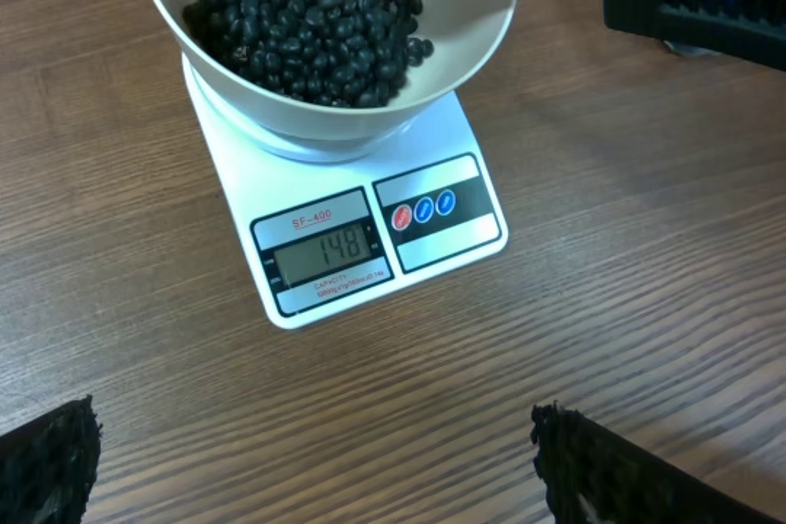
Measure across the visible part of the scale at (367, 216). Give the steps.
Actual size ≈ 15.1 cm
Edges: (226, 196), (464, 113)
Size in the image = √((464 - 226)² + (196 - 113)²) = 252 px
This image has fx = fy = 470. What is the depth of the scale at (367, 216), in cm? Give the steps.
Distance from the camera = focal length · actual size / size in the image = 470 · 15.1 / 252 = 28.2 cm
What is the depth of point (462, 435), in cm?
27.3
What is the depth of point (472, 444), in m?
0.272
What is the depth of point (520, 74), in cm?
32.6
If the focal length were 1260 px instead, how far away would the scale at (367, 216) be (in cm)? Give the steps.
Distance from the camera = focal length · actual size / size in the image = 1260 · 15.1 / 252 = 75.5 cm
